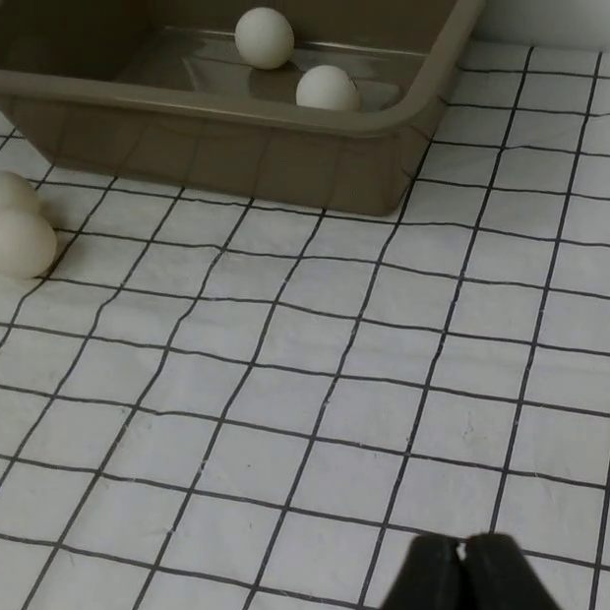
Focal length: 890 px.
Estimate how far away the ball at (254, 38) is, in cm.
61.8
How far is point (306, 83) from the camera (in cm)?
56.4
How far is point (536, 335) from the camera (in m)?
0.471
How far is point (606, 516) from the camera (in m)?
0.401
